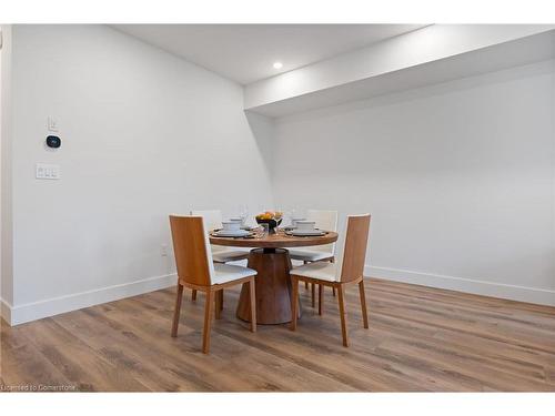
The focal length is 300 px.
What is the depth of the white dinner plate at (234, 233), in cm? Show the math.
Edge pixels: (212, 234), (251, 234)
True size ≈ 29.7 cm
Size in pixels = 251 - 212 = 39 px
Distance = focal length × true size / size in pixels = 300 × 29.7 / 39 = 228.5 cm
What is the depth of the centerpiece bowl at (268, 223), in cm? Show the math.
Edge pixels: (254, 218), (282, 218)
True size ≈ 23.7 cm
Size in pixels = 282 - 254 = 28 px
Distance = focal length × true size / size in pixels = 300 × 23.7 / 28 = 253.9 cm
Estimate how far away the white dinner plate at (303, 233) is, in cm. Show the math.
Edge pixels: (286, 232), (326, 232)
True size ≈ 30.5 cm
Size in pixels = 326 - 286 = 40 px
Distance = focal length × true size / size in pixels = 300 × 30.5 / 40 = 228.8 cm
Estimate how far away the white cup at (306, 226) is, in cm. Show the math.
Edge pixels: (294, 225), (315, 225)
True size ≈ 16.4 cm
Size in pixels = 315 - 294 = 21 px
Distance = focal length × true size / size in pixels = 300 × 16.4 / 21 = 234.3 cm
